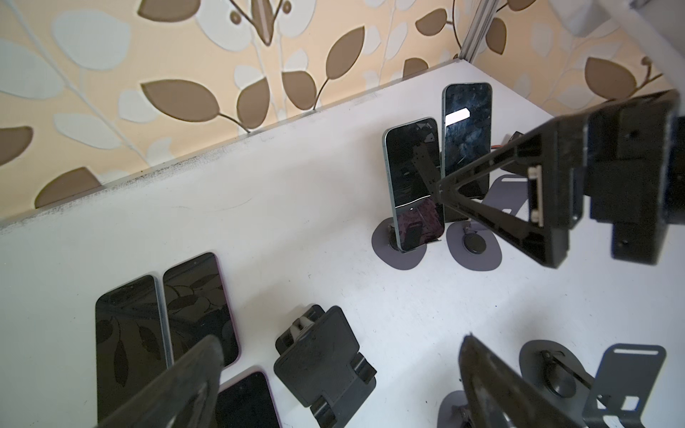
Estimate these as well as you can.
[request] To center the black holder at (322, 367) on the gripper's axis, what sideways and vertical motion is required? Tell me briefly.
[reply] Move 1.7 centimetres to the left and 12.3 centimetres down.
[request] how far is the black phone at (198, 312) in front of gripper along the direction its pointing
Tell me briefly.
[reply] Roughly 15.7 centimetres.
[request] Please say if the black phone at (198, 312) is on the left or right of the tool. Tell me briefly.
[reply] left
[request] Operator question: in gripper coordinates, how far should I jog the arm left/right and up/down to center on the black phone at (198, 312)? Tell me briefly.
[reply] Move 18.4 centimetres to the left and 15.8 centimetres down.
